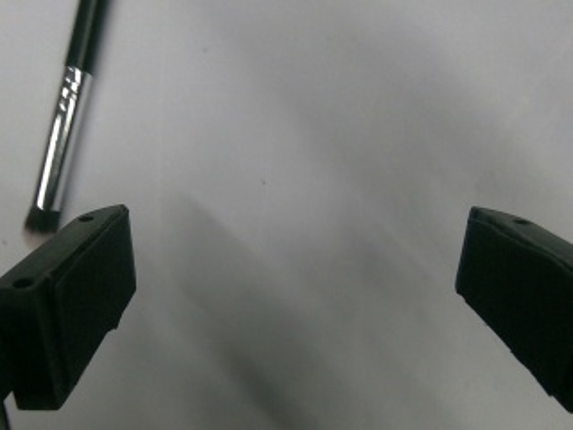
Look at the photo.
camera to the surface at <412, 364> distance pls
It's 129 mm away.
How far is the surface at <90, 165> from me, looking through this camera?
111 mm from the camera.
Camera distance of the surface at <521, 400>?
Maybe 135 mm.
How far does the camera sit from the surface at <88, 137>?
110 mm.
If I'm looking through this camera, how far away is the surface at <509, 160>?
Somewhere near 126 mm.
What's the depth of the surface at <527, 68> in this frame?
Maybe 125 mm.
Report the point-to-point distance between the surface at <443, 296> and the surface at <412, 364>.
Around 24 mm, point to point.
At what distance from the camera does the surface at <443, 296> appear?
Looks like 128 mm.
